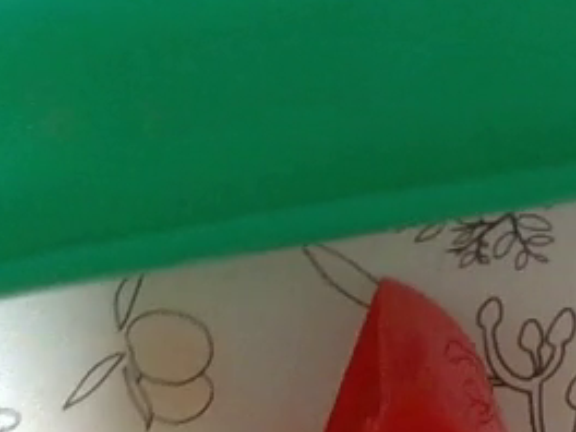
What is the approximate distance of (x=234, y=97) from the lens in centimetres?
5.1

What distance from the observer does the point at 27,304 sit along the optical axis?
9.5 cm

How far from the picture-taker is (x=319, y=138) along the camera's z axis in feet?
0.174

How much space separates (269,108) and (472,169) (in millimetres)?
14

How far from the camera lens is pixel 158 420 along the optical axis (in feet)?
0.318

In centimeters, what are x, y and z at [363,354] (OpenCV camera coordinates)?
(0.8, 1.4, 8.7)

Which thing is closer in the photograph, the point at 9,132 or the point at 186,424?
the point at 9,132

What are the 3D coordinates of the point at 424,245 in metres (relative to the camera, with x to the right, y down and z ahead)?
(0.015, 0.003, 0.090)

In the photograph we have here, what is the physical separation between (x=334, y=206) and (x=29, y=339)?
0.052 metres

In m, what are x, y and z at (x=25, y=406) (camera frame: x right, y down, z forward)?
(-0.029, 0.021, 0.098)

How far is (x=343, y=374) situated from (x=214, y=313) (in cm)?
1.6

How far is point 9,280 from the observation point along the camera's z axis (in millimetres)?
60

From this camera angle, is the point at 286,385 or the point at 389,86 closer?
the point at 389,86

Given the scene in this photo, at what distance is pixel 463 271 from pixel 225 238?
1.55 inches

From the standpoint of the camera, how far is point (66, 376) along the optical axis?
97mm

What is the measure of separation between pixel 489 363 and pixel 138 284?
0.039 metres

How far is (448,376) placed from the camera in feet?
0.265

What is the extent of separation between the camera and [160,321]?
3.71 inches

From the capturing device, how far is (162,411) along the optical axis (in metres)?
0.097

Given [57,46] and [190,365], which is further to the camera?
[190,365]
